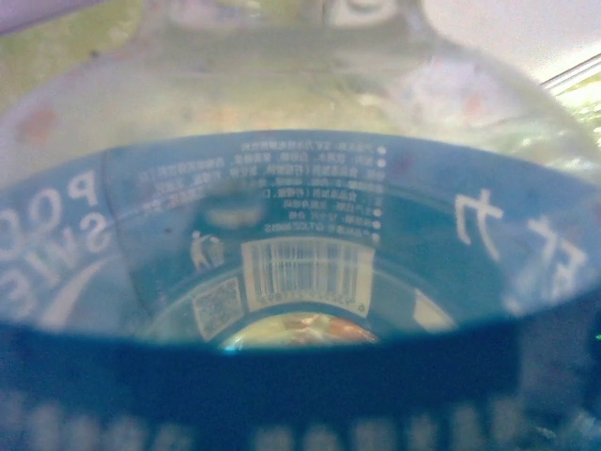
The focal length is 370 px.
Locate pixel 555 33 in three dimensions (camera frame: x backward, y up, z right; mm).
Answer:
(-263, 138, 184)

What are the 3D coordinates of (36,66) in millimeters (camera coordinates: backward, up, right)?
(-380, 165, -275)

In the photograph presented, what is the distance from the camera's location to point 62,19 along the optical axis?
381 millimetres

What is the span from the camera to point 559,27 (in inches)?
10.36

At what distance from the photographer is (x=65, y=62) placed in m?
0.379

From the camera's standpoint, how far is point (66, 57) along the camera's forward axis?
37.9 cm

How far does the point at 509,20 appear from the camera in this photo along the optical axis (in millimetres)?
266

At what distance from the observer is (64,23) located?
1.247ft

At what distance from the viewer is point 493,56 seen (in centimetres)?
26.6

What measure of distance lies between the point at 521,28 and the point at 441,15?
58 millimetres

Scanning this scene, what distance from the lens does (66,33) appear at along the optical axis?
379 millimetres

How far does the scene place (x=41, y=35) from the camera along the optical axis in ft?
1.249

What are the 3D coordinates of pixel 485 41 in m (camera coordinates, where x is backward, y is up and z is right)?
(-0.266, 0.133, 0.134)
